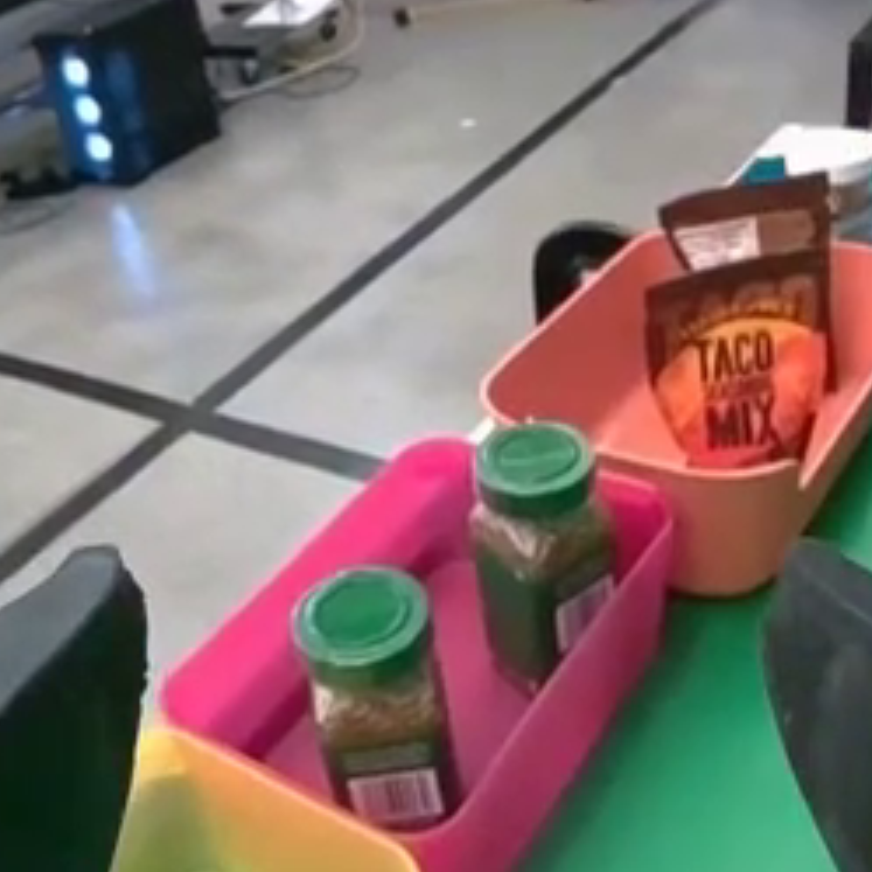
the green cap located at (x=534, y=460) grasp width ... 4.2 centimeters
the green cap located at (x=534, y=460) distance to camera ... 41.9 centimeters
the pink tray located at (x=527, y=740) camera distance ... 37.6 centimeters
